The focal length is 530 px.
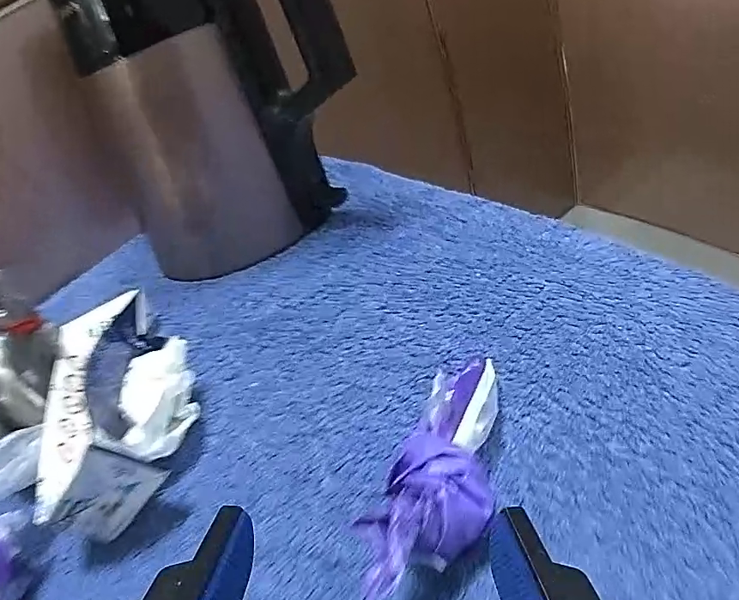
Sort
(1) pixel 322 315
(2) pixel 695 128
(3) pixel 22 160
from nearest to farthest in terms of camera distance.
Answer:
(1) pixel 322 315
(3) pixel 22 160
(2) pixel 695 128

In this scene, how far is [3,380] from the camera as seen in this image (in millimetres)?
223

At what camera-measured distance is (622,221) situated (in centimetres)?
94.7

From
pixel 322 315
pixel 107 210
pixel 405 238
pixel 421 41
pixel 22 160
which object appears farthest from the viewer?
pixel 421 41

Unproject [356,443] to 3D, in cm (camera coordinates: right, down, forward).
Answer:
(-0.5, 5.7, 20.7)

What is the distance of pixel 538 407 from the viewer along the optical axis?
0.647ft

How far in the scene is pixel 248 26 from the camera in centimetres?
29.5

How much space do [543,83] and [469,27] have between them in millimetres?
210

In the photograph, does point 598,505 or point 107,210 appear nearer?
point 598,505

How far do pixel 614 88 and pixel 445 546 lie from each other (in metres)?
0.902

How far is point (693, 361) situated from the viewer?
19.3 centimetres

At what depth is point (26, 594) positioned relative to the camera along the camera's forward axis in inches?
7.01

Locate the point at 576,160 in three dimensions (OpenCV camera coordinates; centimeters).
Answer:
(40.1, -28.5, 96.5)

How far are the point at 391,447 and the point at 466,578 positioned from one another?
64 millimetres

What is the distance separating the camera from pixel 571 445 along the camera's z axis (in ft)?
0.584

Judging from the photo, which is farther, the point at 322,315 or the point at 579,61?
the point at 579,61

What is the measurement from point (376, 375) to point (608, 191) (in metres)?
0.884

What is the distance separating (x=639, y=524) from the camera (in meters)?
0.145

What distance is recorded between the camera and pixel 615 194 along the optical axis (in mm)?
935

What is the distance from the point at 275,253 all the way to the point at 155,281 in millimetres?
101

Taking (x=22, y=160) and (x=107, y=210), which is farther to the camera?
(x=107, y=210)

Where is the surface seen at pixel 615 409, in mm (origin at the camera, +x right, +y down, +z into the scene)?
(95, 40, 185)

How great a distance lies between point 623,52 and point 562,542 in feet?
2.851
